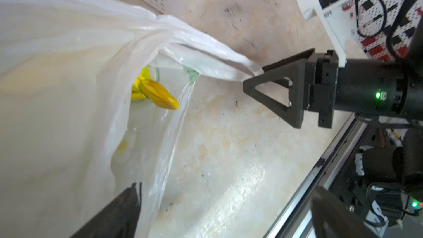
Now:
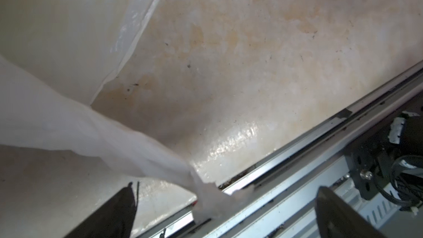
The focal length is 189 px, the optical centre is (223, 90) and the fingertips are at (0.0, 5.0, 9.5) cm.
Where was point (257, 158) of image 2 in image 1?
[268, 226]
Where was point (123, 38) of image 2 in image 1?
[158, 181]
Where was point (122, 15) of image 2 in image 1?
[154, 165]
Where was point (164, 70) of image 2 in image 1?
[187, 184]
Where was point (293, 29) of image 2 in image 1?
[264, 118]
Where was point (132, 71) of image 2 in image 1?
[167, 195]
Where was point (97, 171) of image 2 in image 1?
out of view
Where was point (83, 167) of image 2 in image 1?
out of view
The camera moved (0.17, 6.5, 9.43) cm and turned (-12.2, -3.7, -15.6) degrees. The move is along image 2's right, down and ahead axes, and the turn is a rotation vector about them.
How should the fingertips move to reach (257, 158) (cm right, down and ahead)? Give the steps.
In image 1: (268, 226)
Lens distortion: small, but non-square pixels can throw off triangulation
Estimated depth ~ 20.4 cm
Right of the camera ~ 3.7 cm
Down from the camera ~ 6.9 cm
From the fingertips = (right, down, depth) - fingertips = (3.7, 6.9, 20.4) - (0.0, 5.0, 9.5) = (3.7, 1.9, 10.9) cm
Between the fingers? no
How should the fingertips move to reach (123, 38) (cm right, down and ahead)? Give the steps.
In image 1: (158, 181)
Lens distortion: small, but non-square pixels can throw off triangulation
Estimated depth ~ 16.4 cm
Right of the camera ~ -8.7 cm
Down from the camera ~ -4.2 cm
From the fingertips = (right, down, depth) - fingertips = (-8.7, -4.2, 16.4) - (0.0, 5.0, 9.5) = (-8.7, -9.2, 6.9) cm
Between the fingers? no
